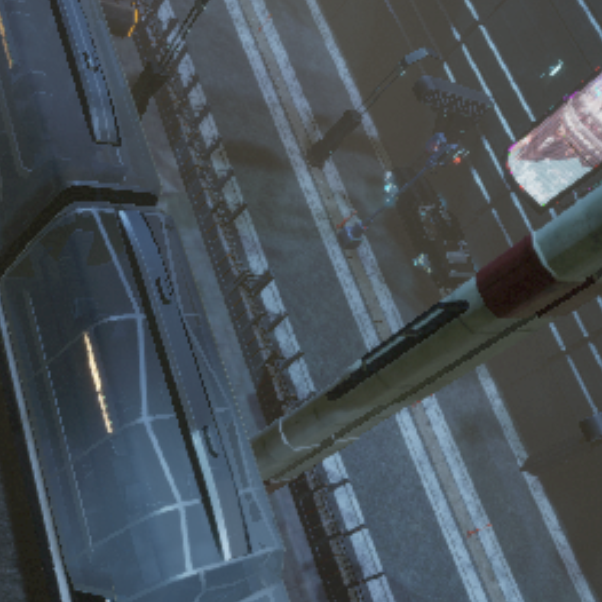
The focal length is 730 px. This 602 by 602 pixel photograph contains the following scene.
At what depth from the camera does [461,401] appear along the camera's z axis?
24702 mm

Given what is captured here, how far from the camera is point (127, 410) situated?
39.5 feet

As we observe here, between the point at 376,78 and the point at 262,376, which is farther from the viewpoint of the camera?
the point at 376,78

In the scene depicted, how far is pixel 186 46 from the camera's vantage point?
77.6ft

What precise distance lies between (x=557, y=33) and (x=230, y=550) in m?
21.2

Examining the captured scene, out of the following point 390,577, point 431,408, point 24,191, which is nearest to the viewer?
point 24,191

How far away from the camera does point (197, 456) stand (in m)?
11.4

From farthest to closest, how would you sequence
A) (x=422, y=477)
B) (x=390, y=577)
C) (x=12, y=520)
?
(x=422, y=477) > (x=390, y=577) > (x=12, y=520)

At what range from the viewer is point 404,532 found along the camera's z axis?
65.9ft

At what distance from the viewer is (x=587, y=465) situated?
23.8 meters

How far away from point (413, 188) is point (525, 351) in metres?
7.11

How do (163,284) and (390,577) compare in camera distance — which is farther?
(390,577)

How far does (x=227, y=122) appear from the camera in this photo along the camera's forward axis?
25073 millimetres

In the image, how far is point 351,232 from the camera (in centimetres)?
2500

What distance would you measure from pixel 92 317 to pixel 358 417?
17.4 ft

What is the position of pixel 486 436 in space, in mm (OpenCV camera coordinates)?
(6336, 4644, 24543)

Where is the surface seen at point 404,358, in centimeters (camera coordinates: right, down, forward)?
(174, 98, 1215)

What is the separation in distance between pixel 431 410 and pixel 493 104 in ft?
37.0

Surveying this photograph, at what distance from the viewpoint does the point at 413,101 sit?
29.5 m

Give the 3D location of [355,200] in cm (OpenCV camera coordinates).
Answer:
(207, -364, 2723)

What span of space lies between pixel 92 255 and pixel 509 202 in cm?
1588

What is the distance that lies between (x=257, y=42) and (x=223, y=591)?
2179 centimetres
